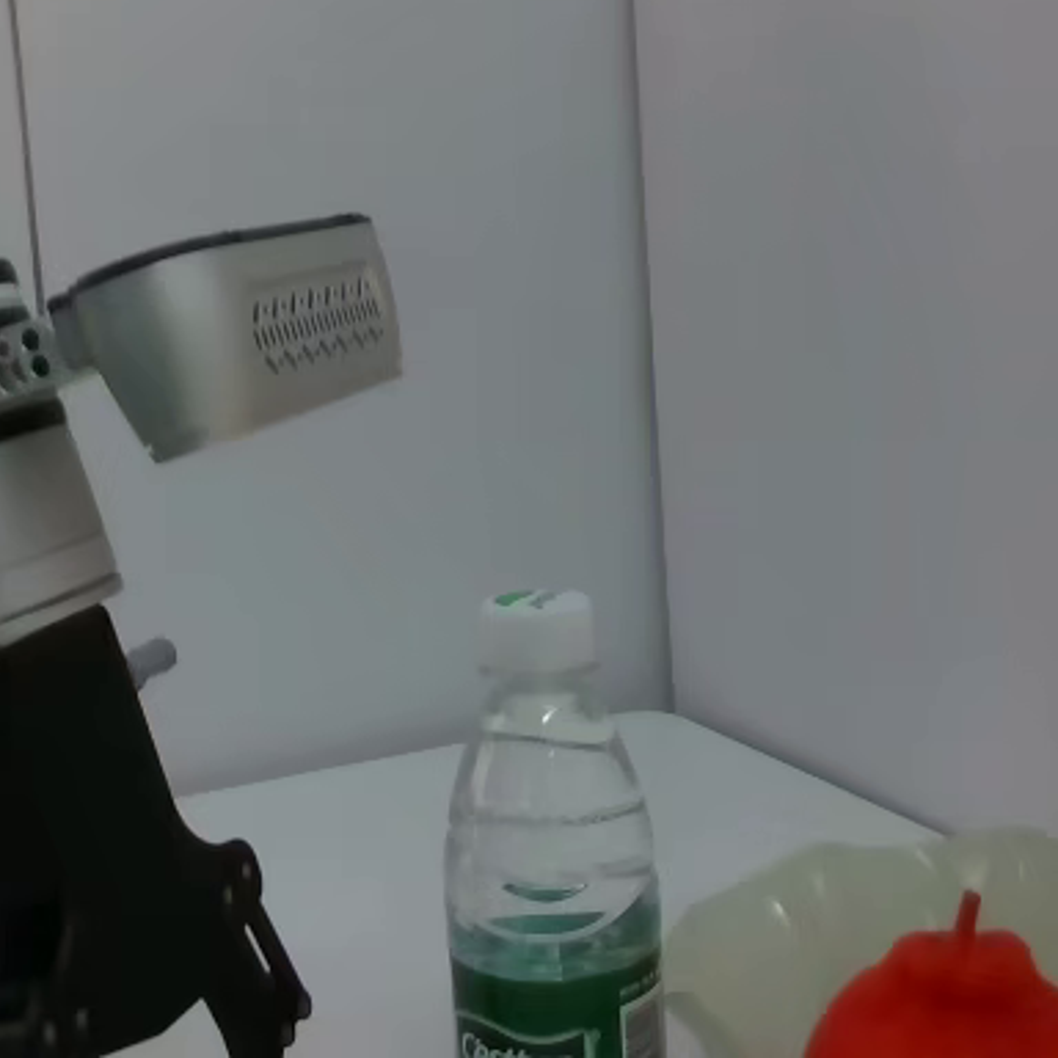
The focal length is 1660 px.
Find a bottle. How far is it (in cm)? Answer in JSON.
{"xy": [549, 866], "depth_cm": 44.7}
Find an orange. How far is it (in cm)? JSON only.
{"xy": [962, 1007], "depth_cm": 45.8}
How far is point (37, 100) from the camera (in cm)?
83.5
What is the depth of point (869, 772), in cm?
81.3
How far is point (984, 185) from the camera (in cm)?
69.6
